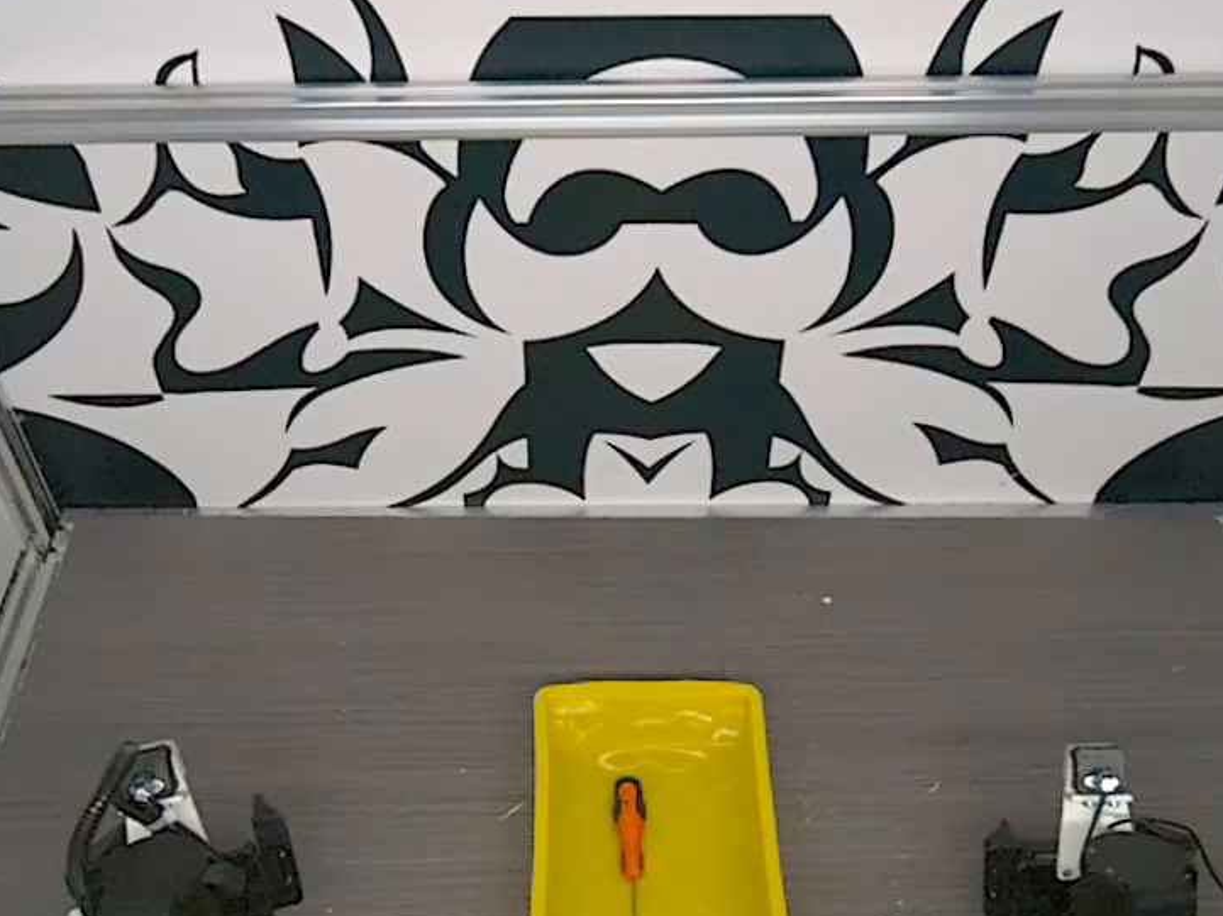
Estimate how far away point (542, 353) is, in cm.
114.4
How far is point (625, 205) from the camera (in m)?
1.03
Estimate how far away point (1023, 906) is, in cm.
88.7
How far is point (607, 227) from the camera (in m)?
1.06
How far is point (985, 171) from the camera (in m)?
1.00
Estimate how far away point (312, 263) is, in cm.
107.3
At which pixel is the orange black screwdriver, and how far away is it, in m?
(629, 800), 1.005 m
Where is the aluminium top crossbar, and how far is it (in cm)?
(187, 112), 95.6 cm
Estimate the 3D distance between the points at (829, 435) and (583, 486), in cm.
24.3
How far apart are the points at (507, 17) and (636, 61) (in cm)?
10.0
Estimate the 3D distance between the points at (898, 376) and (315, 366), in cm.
52.8
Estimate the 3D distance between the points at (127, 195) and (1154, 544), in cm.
97.8
